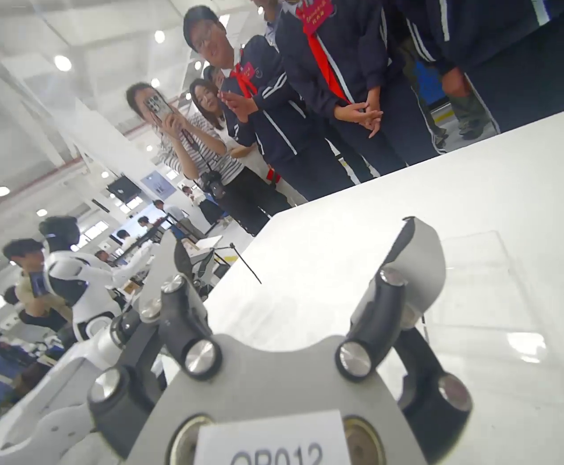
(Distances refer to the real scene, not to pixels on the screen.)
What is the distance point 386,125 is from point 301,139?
0.354m

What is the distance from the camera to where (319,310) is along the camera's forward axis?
30.8cm

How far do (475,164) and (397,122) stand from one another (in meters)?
0.478

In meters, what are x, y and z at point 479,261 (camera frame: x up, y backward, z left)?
(-0.030, -0.193, -0.206)

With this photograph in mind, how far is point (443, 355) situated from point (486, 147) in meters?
0.319

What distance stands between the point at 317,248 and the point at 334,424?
38.3 centimetres

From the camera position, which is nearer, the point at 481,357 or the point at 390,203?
the point at 481,357

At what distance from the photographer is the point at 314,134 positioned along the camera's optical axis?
871 millimetres

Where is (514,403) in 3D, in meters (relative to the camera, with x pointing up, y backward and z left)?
(-0.115, -0.129, -0.157)

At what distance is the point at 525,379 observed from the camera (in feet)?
0.431

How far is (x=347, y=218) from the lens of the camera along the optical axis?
0.421 meters

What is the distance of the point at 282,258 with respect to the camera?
0.502 m

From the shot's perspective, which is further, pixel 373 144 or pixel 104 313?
pixel 104 313

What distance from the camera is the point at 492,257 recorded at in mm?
187

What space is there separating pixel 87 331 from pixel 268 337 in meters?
1.530

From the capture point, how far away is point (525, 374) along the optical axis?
133mm

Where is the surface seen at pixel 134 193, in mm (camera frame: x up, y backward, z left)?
(705, -3607, 2536)

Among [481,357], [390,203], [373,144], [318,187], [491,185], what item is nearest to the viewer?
[481,357]

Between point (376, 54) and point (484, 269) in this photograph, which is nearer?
point (484, 269)

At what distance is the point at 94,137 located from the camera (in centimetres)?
323.6

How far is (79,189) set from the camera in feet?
12.488

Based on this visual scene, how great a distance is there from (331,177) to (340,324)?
81.2cm

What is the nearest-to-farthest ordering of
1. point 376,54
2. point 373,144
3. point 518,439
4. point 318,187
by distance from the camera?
point 518,439
point 376,54
point 373,144
point 318,187
